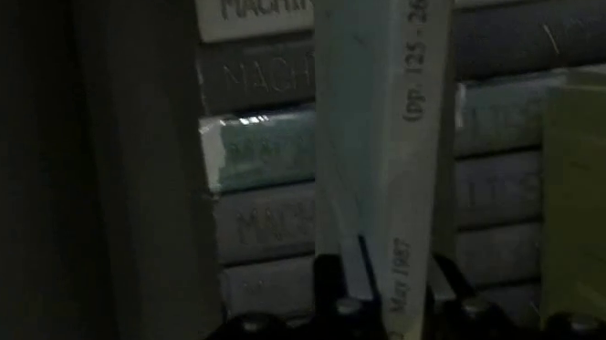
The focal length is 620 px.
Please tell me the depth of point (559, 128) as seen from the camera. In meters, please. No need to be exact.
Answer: Maybe 0.33 meters.
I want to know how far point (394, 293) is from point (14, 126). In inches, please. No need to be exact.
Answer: Around 10 inches, point to point.
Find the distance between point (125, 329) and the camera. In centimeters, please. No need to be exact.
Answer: 53 centimeters, roughly.
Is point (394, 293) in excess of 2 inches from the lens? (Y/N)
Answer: Y.
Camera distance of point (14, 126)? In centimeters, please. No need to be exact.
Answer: It's 33 centimeters away.
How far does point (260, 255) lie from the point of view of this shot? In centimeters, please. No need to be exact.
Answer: Its depth is about 36 centimeters.
